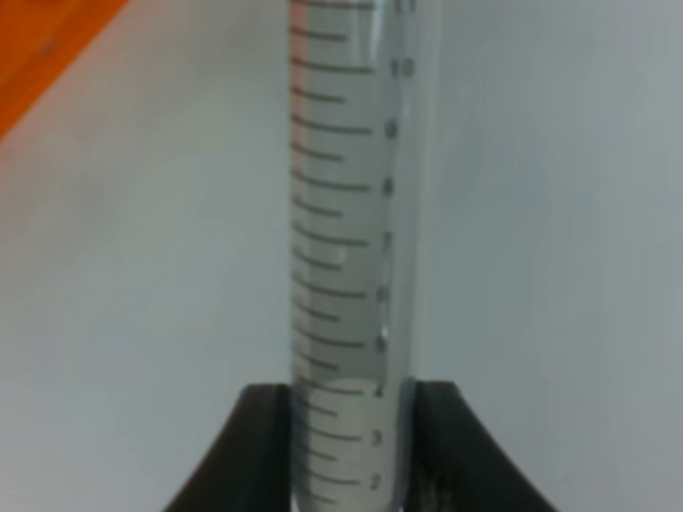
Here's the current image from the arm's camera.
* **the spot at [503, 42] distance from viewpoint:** 38.9 cm
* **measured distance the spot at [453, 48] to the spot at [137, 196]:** 15.2 cm
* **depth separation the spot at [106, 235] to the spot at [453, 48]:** 6.5 cm
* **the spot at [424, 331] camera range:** 34.6 cm
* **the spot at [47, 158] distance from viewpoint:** 31.3 cm
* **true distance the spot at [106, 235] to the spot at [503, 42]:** 19.3 cm
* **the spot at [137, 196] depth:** 32.1 cm
